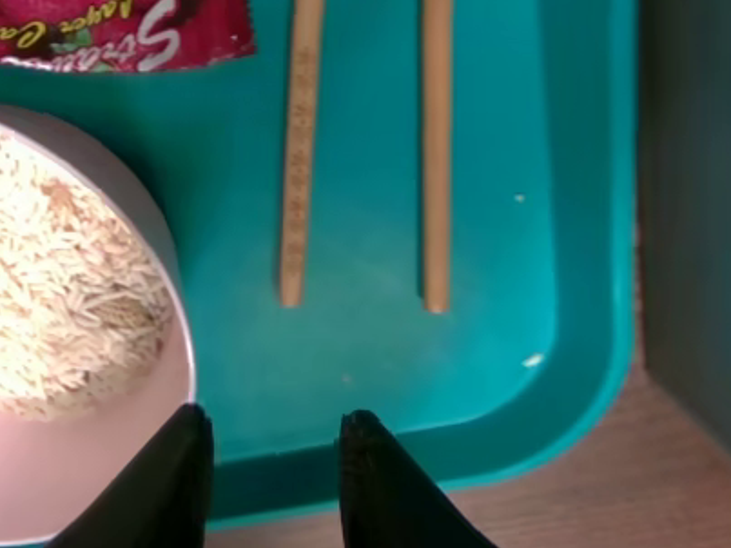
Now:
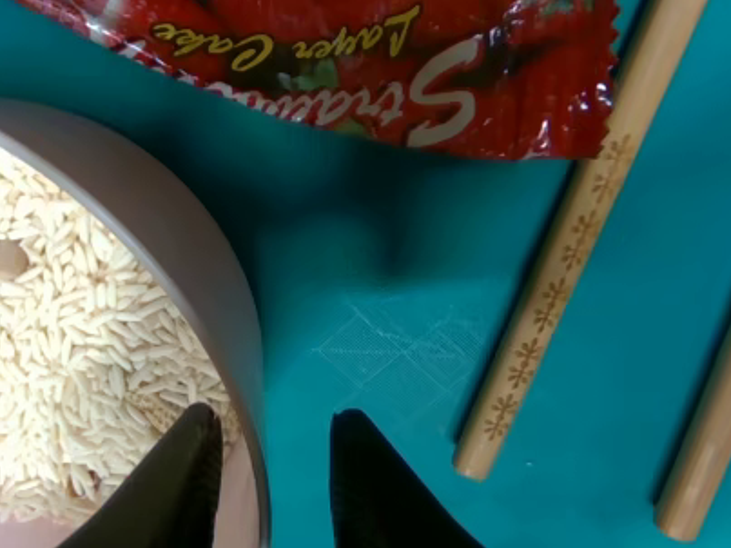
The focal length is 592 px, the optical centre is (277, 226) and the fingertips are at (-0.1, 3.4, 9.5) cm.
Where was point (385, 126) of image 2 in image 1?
[123, 62]
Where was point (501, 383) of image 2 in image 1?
[287, 233]
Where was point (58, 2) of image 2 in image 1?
out of view
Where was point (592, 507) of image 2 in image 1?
[381, 309]
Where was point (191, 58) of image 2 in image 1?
out of view
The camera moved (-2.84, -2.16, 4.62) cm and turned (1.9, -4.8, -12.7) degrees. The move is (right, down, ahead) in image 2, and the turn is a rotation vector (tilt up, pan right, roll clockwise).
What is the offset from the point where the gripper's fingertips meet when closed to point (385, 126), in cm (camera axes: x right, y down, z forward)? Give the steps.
Same point in image 1: (123, 62)
Lens distortion: small
Without the rotation = (123, 62) rotated by (-1.9, 4.8, 12.7) degrees = (212, 62)
Shift in x = 212 - 385 = -173 px
Pixels from centre = 212 - 277 = -65 px
Depth = (focal length × move right - pixels from centre × move ahead) / shift = (592 × (-2.84) - (-65) × 4.62) / (-173) = (-1681.28 - (-300.3)) / (-173) = -1380.98 / (-173) = 8.0 cm
Right of the camera = (x - centre x) × depth / focal length = (385 - 277) × 8.0 / 592 = 1.5 cm
Down from the camera = (y - centre y) × depth / focal length = (126 - 226) × 8.0 / 592 = -1.4 cm
From the fingertips = (right, down, depth) - fingertips = (1.5, -1.4, 8.0) - (-0.1, 3.4, 9.5) = (1.6, -4.8, -1.5) cm
Between the fingers? no
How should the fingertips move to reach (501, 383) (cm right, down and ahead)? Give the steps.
Same point in image 1: (287, 233)
Lens distortion: small
Without the rotation = (287, 233) rotated by (-1.9, 4.8, 12.7) degrees = (332, 260)
Shift in x = 332 - 501 = -169 px
Pixels from centre = 332 - 277 = 55 px
Depth = (focal length × move right - pixels from centre × move ahead) / shift = (592 × (-2.84) - 55 × 4.62) / (-169) = (-1681.28 - 254.1) / (-169) = -1935.38 / (-169) = 11.5 cm
Right of the camera = (x - centre x) × depth / focal length = (501 - 277) × 11.5 / 592 = 4.4 cm
Down from the camera = (y - centre y) × depth / focal length = (383 - 226) × 11.5 / 592 = 3.0 cm
From the fingertips = (right, down, depth) - fingertips = (4.4, 3.0, 11.5) - (-0.1, 3.4, 9.5) = (4.5, -0.4, 2.0) cm
Between the fingers? no
